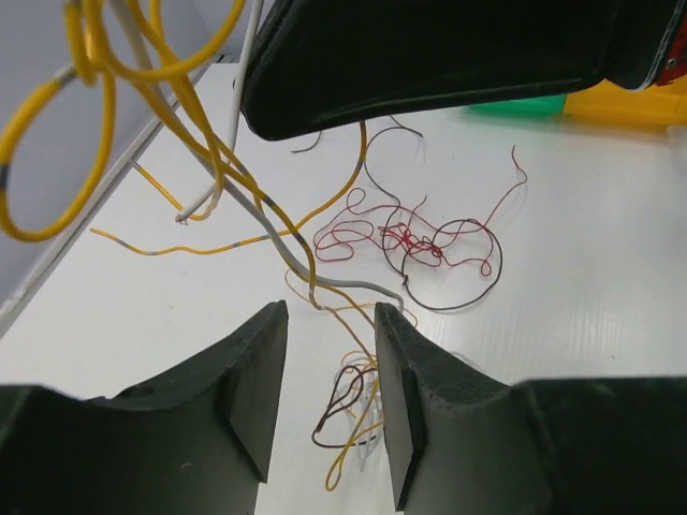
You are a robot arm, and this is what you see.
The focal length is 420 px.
* **further back: the spot at (x=22, y=87) or the spot at (x=671, y=338):** spot at (x=22, y=87)
* **the spot at (x=632, y=333) depth from viewpoint (inches):** 13.8
* **the spot at (x=522, y=247) camera depth (inches):** 16.4
* **the spot at (x=503, y=27) vs the spot at (x=616, y=252) farther:** spot at (x=616, y=252)
* **range to the spot at (x=204, y=16) (inches):** 29.7
